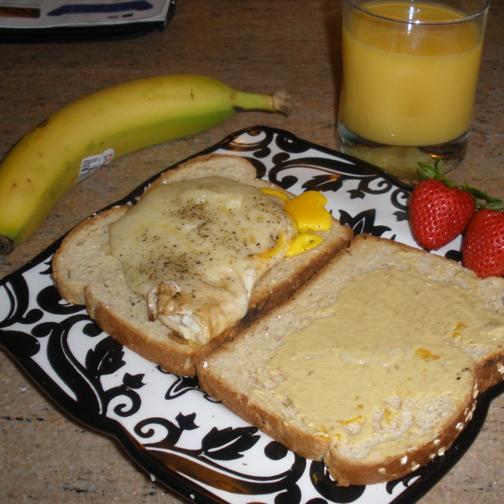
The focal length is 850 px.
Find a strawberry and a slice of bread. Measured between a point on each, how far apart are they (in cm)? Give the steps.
Strawberry: pixel (438, 209), depth ≈ 36.6 cm
Slice of bread: pixel (373, 360), depth ≈ 31.9 cm
Difference across the image ≈ 6.6 cm
Depth difference = 36.6 - 31.9 = 4.7 cm
Total distance = √(difference across the image² + depth difference²) = √(6.6² + 4.7²) = 8.1 cm
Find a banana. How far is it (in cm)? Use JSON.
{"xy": [102, 143], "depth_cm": 42.8}
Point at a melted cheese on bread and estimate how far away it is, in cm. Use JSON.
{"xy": [200, 251], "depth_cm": 34.8}
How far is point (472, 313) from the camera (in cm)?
34.0
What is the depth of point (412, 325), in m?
0.332
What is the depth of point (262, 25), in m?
0.580
